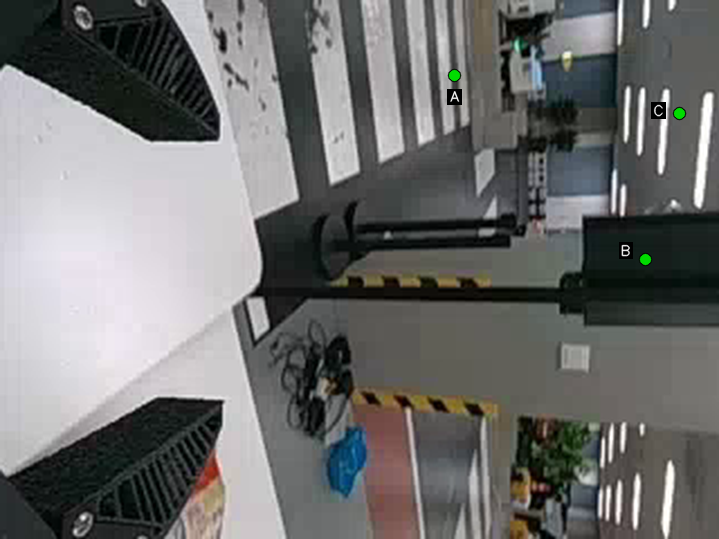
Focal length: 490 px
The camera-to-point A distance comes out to 17.0 feet.
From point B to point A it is 14.5 feet.
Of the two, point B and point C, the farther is point C.
